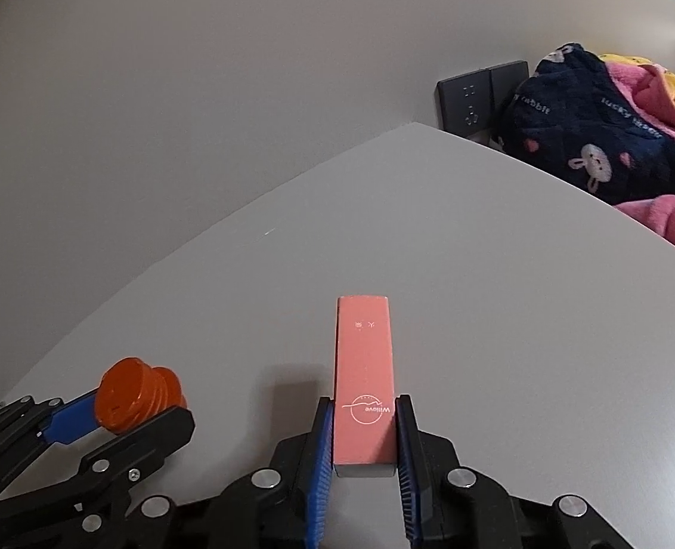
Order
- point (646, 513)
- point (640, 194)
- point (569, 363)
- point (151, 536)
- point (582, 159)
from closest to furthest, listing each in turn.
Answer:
point (151, 536)
point (646, 513)
point (569, 363)
point (640, 194)
point (582, 159)

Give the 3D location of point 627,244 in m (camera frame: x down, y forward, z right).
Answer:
(-0.027, 0.190, 0.194)

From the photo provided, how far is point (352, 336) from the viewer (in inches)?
5.14

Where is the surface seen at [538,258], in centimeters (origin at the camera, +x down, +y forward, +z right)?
(-1.3, 20.5, 12.5)

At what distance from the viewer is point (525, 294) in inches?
7.46

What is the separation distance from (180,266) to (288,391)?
0.600 feet

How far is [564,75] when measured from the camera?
0.336 meters

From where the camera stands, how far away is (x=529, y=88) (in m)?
0.375

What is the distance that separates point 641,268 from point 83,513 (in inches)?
12.04

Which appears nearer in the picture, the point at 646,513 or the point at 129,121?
the point at 646,513

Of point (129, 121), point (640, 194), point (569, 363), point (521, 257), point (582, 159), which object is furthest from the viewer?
point (582, 159)

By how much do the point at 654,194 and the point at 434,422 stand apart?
0.348m

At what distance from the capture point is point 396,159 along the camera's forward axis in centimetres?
33.7

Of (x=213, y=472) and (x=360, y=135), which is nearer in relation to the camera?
(x=213, y=472)

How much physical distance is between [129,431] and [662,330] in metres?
0.267

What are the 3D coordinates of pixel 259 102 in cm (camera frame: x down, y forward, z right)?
(-15.7, 30.3, -7.3)

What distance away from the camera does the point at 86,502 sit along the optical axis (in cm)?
8.1

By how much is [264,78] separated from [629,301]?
0.328 m

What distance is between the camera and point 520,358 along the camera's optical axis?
16.4cm

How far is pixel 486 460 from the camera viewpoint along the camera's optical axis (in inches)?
5.28

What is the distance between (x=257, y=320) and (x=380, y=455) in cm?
15.3

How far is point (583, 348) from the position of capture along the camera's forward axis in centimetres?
15.5

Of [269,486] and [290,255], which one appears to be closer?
[269,486]
